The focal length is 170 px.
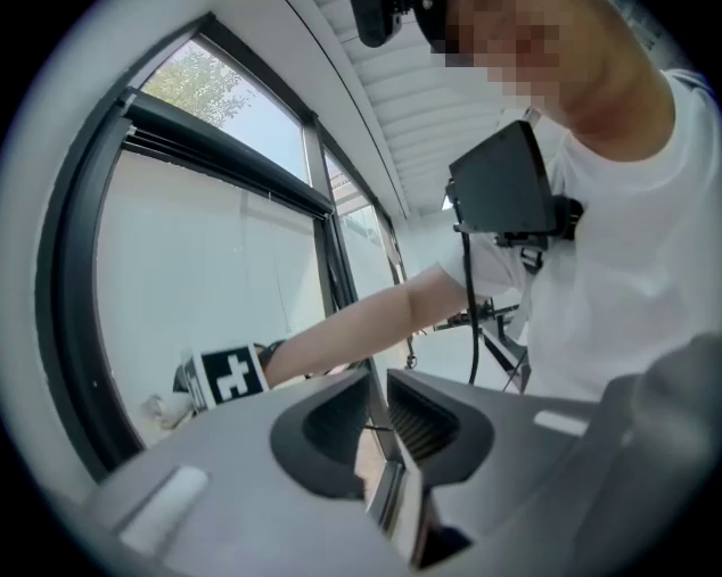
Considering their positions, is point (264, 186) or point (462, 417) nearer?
point (462, 417)

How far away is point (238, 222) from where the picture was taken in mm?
444

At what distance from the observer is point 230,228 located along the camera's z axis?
417 mm

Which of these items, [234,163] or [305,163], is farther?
[305,163]

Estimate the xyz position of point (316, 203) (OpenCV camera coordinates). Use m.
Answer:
(-0.197, -0.370, 0.685)

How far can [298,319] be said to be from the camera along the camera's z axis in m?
0.608

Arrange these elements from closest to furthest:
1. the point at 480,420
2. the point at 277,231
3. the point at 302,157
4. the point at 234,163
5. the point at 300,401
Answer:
the point at 480,420 → the point at 300,401 → the point at 234,163 → the point at 277,231 → the point at 302,157

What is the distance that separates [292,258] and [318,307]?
0.759 ft

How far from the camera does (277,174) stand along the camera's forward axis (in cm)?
49.3

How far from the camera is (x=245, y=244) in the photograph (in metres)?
0.460

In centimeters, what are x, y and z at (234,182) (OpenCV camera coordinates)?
(-39.6, -32.5, 41.1)

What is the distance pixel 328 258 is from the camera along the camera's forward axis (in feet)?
2.563

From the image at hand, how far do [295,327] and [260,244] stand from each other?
0.308m

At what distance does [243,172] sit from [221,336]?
0.471 m

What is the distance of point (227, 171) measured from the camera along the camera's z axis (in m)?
0.365

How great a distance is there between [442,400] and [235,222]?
60.7cm

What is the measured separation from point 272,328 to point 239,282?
0.557 feet

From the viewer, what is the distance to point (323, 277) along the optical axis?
0.769 metres

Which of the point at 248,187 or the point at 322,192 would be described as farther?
the point at 322,192

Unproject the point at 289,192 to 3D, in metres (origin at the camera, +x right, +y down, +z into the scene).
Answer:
(-0.270, -0.358, 0.569)

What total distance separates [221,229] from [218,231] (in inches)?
0.54

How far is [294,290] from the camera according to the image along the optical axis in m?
0.617

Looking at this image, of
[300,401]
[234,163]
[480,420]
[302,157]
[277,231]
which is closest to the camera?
[480,420]
